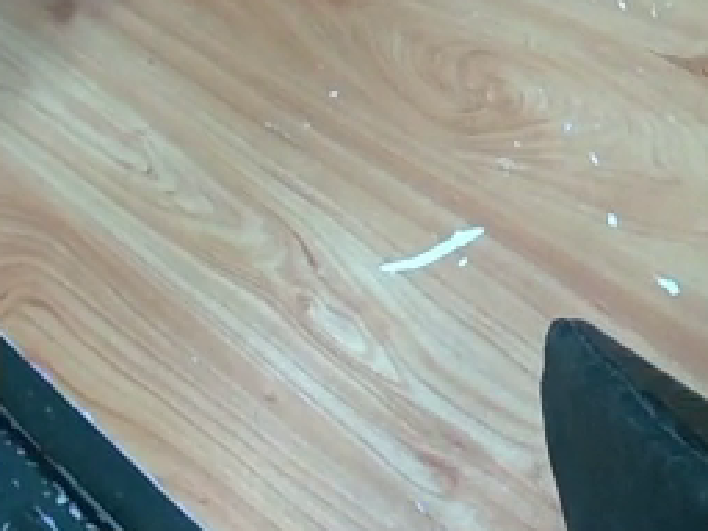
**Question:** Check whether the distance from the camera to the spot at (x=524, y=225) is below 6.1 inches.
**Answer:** Nope.

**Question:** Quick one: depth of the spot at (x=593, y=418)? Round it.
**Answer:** 5 inches.

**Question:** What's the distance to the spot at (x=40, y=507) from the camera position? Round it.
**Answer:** 14 inches.

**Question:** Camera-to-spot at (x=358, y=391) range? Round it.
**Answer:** 13 inches.

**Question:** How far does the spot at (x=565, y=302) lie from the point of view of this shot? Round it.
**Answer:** 12 inches.

